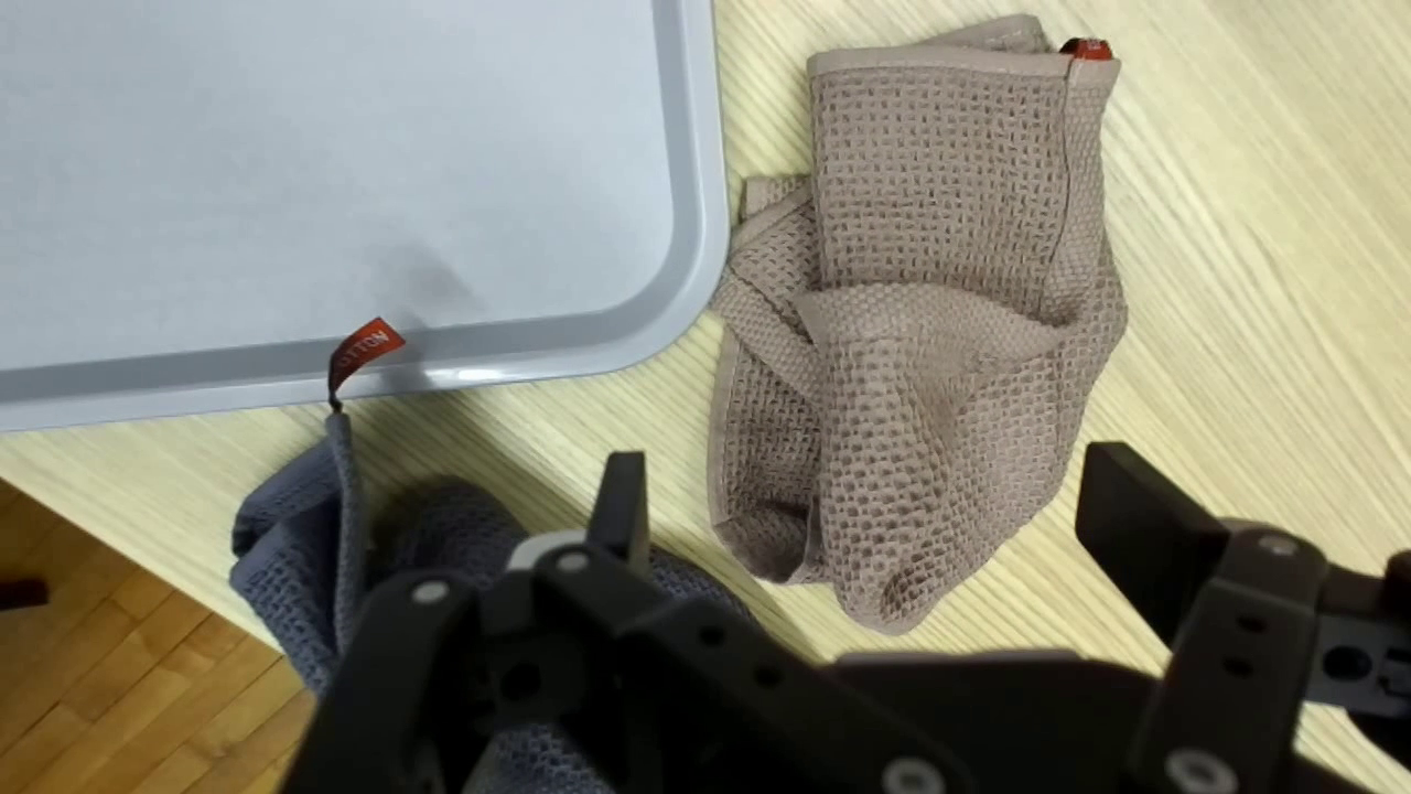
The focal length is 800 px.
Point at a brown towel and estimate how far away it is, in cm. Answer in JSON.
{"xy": [949, 220], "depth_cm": 26.1}
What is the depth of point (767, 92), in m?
0.287
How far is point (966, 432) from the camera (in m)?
0.287
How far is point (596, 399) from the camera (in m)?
0.323
